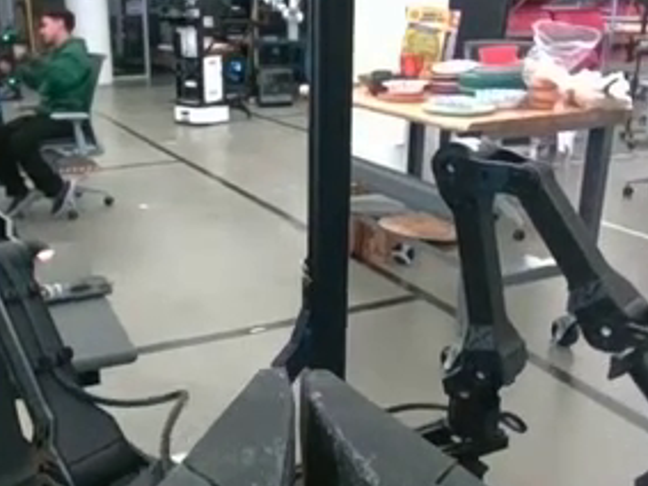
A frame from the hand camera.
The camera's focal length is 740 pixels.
Is the gap between the camera and the point at [166, 122] smaller than 10 m? Answer: yep
How far away does the point at [243, 152] sit from the point where this was shot? [m] Answer: The distance between the lens and the point at [243, 152] is 5.61 m.
What distance separates the point at [152, 134] from the camera? [m] Answer: Looking through the camera, the point at [152, 134] is about 5.46 m away.
I want to know how far the point at [394, 37] is from the camera. [m] Answer: The depth of the point at [394, 37] is 3.73 m.
Is the point at [95, 232] located more distant from the camera compared to the point at [598, 173]? Answer: yep
Guess how far the point at [422, 264] is from the lens. [m] Answer: The distance between the camera and the point at [422, 264] comes out to 3.84 m.
need distance the point at [394, 37] to the point at [243, 152]
[m] Answer: In the real scene, the point at [394, 37] and the point at [243, 152] are separated by 2.14 m, point to point.
